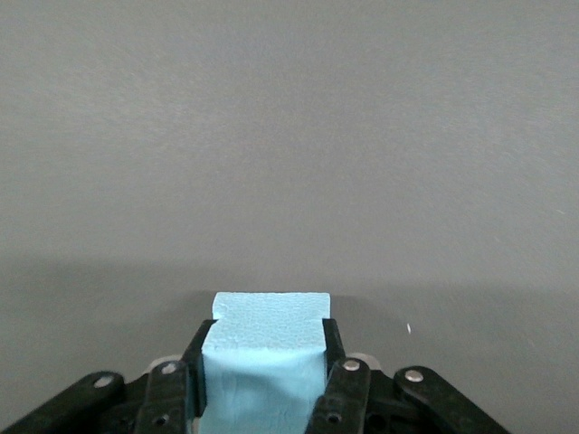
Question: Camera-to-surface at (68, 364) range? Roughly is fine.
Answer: 0.22 m

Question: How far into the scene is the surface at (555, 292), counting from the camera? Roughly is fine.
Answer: 0.20 m

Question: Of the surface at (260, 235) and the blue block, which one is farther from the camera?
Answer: the surface at (260, 235)

